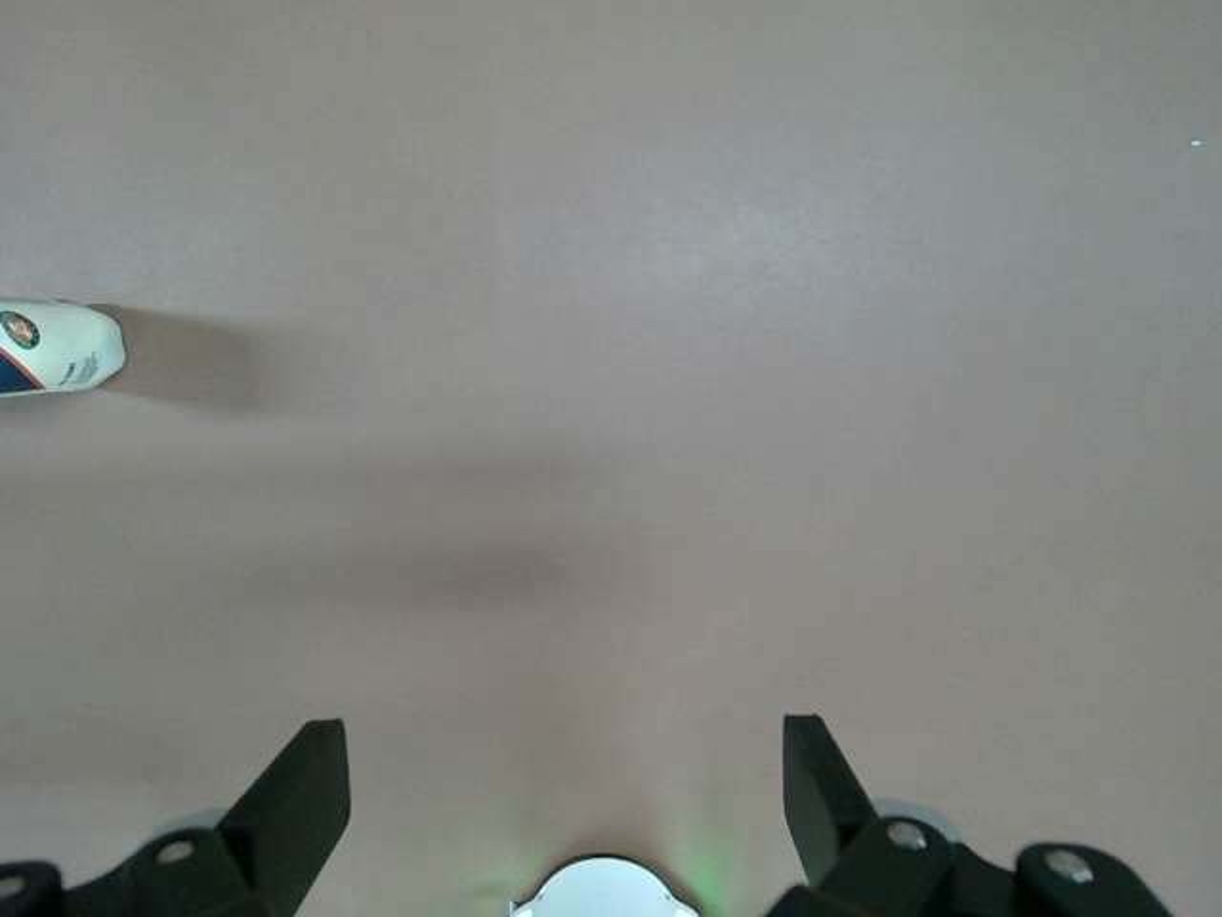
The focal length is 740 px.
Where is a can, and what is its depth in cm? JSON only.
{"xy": [56, 348], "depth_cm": 55.5}
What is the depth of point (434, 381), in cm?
64.9
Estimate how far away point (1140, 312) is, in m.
0.631
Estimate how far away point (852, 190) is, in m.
0.615
